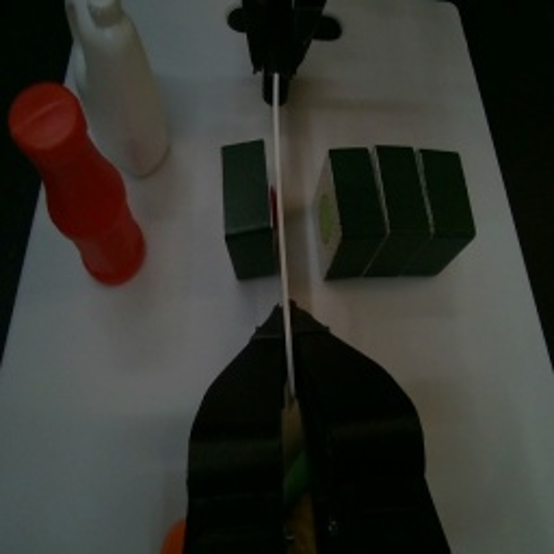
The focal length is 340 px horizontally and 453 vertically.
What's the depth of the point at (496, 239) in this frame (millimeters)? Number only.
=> 206
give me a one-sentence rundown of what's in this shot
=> A black gripper and a thin pale stick are over a white surface with four dark green boxes, a red bottle-shaped object and a white bottle.
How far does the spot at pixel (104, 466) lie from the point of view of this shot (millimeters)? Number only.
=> 162
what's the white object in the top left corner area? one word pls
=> Bottle
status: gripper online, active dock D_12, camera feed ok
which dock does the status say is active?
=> The active dock is D_12.
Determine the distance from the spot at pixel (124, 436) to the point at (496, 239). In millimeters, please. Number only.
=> 227
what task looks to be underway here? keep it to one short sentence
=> A thin stick appears to be being handled by black grippers above a white surface.
